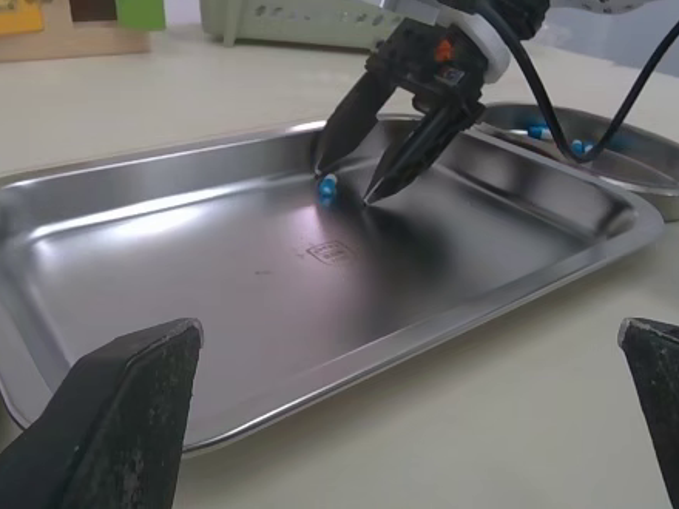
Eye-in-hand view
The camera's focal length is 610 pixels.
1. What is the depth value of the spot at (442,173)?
Around 39.9 cm.
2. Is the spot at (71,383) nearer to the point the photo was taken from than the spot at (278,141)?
Yep.
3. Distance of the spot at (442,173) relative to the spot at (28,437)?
Around 35.8 cm.
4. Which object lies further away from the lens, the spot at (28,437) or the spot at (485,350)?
The spot at (485,350).
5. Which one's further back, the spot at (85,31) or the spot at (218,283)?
The spot at (85,31).
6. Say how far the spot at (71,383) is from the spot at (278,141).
Around 30.9 cm.
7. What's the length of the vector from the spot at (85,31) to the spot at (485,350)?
Around 53.1 cm.
